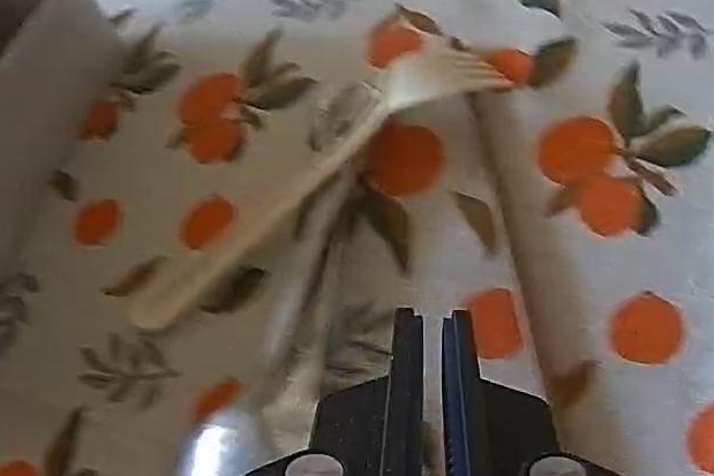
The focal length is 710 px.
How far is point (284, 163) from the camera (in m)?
0.239
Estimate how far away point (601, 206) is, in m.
0.206
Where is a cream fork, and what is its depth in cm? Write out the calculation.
Position in the image: (427, 75)
Edges: (124, 303), (475, 57)
Apparent size = sqrt((475 - 124)**2 + (303 - 57)**2) = 429 px
Actual size ~ 14.6 cm
Depth = focal length * actual size / apparent size = 710 * 14.6 / 429 = 24.2 cm
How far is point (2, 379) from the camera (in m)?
0.206
